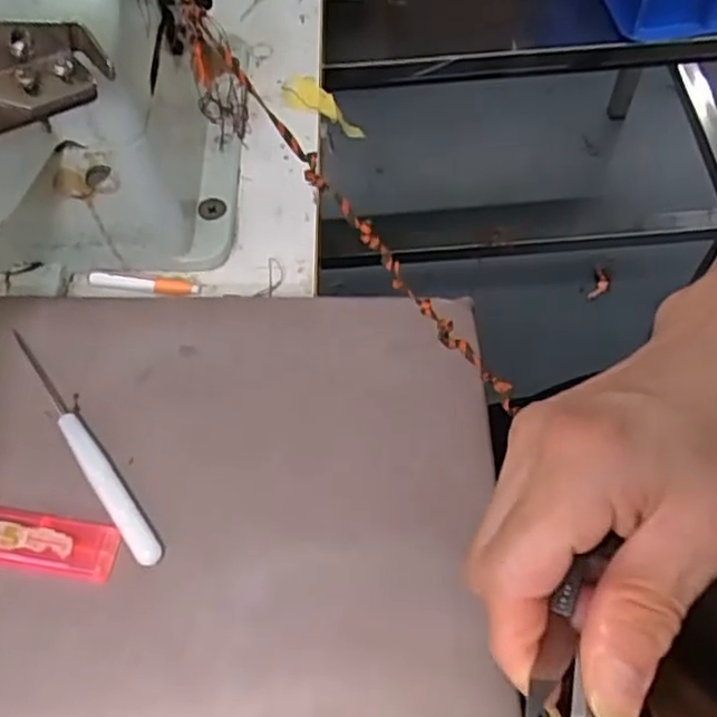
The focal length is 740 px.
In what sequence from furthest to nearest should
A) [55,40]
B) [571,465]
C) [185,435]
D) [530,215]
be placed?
[530,215] > [185,435] > [55,40] > [571,465]

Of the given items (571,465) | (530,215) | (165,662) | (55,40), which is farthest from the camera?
(530,215)

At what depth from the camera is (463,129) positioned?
1.47 metres

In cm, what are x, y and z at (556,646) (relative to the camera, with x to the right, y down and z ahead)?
(6.2, 8.9, 23.8)

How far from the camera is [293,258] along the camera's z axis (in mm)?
419

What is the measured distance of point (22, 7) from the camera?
0.28m

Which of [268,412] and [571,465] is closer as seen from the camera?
[571,465]

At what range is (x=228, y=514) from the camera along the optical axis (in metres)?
0.34

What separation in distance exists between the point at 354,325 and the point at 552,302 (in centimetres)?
102.0

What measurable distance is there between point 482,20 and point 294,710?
0.79 metres

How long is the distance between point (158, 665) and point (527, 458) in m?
0.18

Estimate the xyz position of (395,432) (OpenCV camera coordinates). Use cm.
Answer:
(1.7, 3.4, 35.3)

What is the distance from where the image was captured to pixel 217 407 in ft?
1.19

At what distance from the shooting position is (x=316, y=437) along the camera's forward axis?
355mm

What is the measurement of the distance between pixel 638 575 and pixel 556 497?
3.4 centimetres

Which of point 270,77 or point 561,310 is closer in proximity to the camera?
point 270,77

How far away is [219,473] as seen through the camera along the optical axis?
34.9 centimetres

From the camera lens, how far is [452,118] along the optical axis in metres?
1.43

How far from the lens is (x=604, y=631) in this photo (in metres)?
0.21

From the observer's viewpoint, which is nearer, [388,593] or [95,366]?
[388,593]

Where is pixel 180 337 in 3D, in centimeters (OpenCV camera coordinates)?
(-8.9, -1.1, 37.6)

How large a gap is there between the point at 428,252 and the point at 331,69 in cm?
36.1

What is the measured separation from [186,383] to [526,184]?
1.44 m
